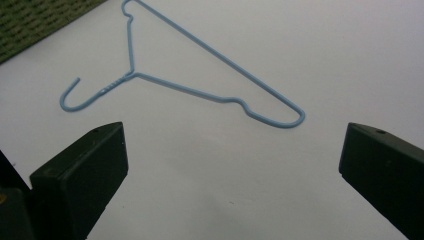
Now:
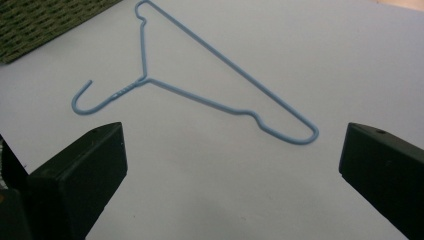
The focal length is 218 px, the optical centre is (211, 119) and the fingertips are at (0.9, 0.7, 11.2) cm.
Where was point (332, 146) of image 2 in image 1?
[319, 128]
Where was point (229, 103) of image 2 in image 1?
[216, 92]
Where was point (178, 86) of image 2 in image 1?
[165, 79]
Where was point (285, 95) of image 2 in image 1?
[271, 81]
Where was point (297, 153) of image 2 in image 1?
[284, 136]
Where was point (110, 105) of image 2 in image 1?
[98, 101]
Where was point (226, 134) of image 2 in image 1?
[213, 122]
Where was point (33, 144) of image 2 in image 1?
[22, 142]
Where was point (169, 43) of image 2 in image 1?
[156, 38]
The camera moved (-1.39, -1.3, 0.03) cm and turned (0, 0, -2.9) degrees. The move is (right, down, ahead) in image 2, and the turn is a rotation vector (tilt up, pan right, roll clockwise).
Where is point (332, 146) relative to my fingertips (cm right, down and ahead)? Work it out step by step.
Same point in image 1: (319, 128)
Lens distortion: small
Corrected for the turn = (319, 128) rotated by (0, 0, 2.9) degrees = (318, 133)
Parallax in x = 318 - 332 = -14 px
Pixels from centre = 318 - 211 = 107 px
Depth = (focal length * move right - pixels from centre * move ahead) / parallax = (218 * (-1.39) - 107 * 0.03) / (-14) = (-303.02 - 3.21) / (-14) = -306.23 / (-14) = 21.9 cm
Right of the camera = (x - centre x) * depth / focal length = (332 - 211) * 21.9 / 218 = 12.2 cm
Down from the camera = (y - centre y) * depth / focal length = (146 - 119) * 21.9 / 218 = 2.7 cm
From the fingertips = (right, down, depth) - fingertips = (12.2, 2.7, 21.9) - (0.9, 0.7, 11.2) = (11.3, 2.0, 10.7) cm
Between the fingers? no
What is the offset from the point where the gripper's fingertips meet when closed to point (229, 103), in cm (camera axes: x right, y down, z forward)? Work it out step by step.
Same point in image 1: (216, 92)
Lens distortion: small
Corrected for the turn = (216, 92) rotated by (0, 0, 2.9) degrees = (217, 92)
Parallax in x = 217 - 229 = -12 px
Pixels from centre = 217 - 211 = 6 px
Depth = (focal length * move right - pixels from centre * move ahead) / parallax = (218 * (-1.39) - 6 * 0.03) / (-12) = (-303.02 - 0.18) / (-12) = -303.2 / (-12) = 25.3 cm
Right of the camera = (x - centre x) * depth / focal length = (229 - 211) * 25.3 / 218 = 2.1 cm
Down from the camera = (y - centre y) * depth / focal length = (103 - 119) * 25.3 / 218 = -1.9 cm
From the fingertips = (right, down, depth) - fingertips = (2.1, -1.9, 25.3) - (0.9, 0.7, 11.2) = (1.2, -2.6, 14.1) cm
Between the fingers? no
